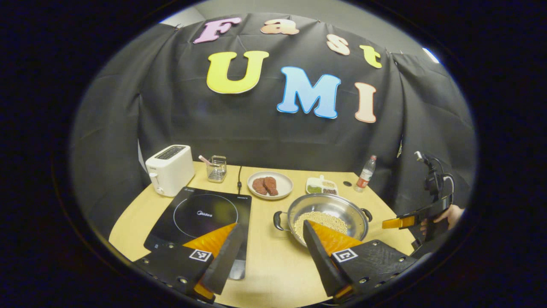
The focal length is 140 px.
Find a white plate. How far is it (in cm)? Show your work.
Location: (283, 182)
Edges: (248, 185), (292, 185)
Size in pixels = 292 - 248 = 44 px
Actual size ≈ 21.0 cm
Depth = focal length * actual size / size in pixels = 140 * 21.0 / 44 = 66.8 cm
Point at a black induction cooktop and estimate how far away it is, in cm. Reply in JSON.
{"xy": [202, 210], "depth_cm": 36.4}
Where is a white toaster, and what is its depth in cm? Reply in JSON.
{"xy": [169, 166], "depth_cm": 40.4}
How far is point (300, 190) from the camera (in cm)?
62.6
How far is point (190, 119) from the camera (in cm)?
66.6
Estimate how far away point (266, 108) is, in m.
0.683
